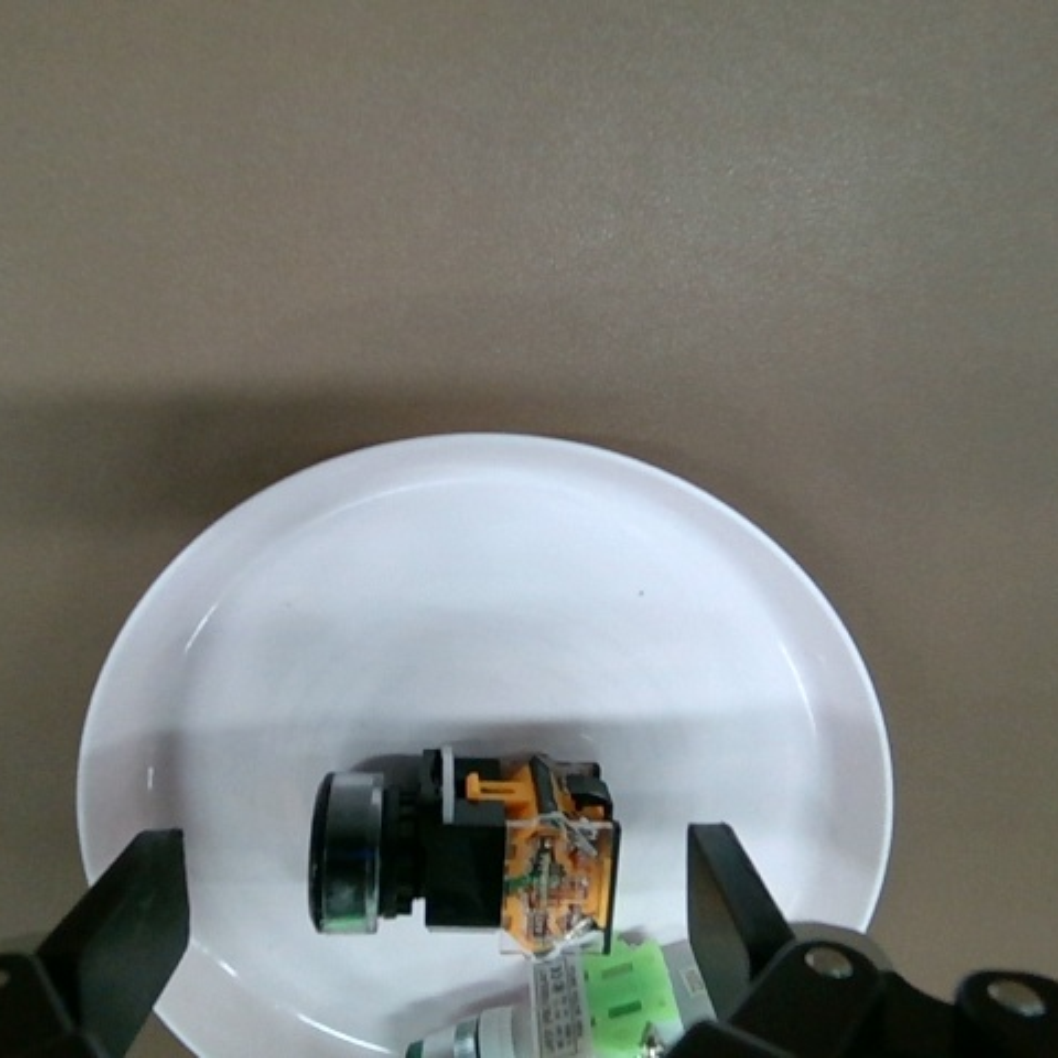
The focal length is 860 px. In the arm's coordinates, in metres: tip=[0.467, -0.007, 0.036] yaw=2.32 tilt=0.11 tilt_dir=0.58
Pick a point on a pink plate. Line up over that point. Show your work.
Pink plate: at (446, 574)
Where the gripper would land: (441, 790)
Error right in the image ≈ 0.001 m
Error up in the image ≈ 0.042 m
Image right, in the arm's axes = (cos(yaw), sin(yaw)) = (cos(2.32), sin(2.32)) = (-0.681, 0.732)
Image up, in the arm's axes = (-sin(yaw), cos(yaw)) = (-0.732, -0.681)
Move = error right * image right + error up * image up = 0.001 * (-0.681, 0.732) + 0.042 * (-0.732, -0.681) = (-0.031, -0.028) m
Target = tip + move = (0.467, -0.007) + (-0.031, -0.028) = (0.436, -0.035) m
Distance to move = sqrt((-0.031)^2 + (-0.028)^2) = 0.042 m
Lined up before moving (within 0.02 m)? 0.042 >= 0.02, so no
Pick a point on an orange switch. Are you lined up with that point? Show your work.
Orange switch: at (468, 847)
Where the gripper would land: (441, 790)
Error right in the image ≈ 0.006 m
Error up in the image ≈ -0.010 m
Image right, in the arm's axes = (cos(yaw), sin(yaw)) = (cos(2.32), sin(2.32)) = (-0.681, 0.732)
Image up, in the arm's axes = (-sin(yaw), cos(yaw)) = (-0.732, -0.681)
Move = error right * image right + error up * image up = 0.006 * (-0.681, 0.732) + (-0.010) * (-0.732, -0.681) = (0.003, 0.011) m
Target = tip + move = (0.467, -0.007) + (0.003, 0.011) = (0.470, 0.004) m
Distance to move = sqrt(0.003^2 + 0.011^2) = 0.011 m
Lined up (within 0.02 m)? 0.011 < 0.02, so yes
